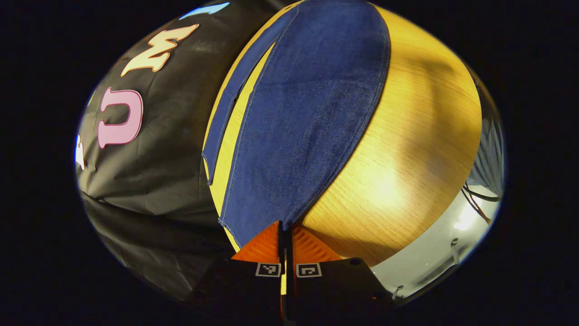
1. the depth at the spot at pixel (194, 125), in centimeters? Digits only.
57.8
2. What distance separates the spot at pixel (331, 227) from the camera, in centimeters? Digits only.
11.1
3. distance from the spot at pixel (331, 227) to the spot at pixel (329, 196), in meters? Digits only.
0.032
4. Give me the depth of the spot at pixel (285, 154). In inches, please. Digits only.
6.1
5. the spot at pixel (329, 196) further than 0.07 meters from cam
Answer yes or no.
Yes.
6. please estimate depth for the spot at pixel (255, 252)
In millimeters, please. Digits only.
82
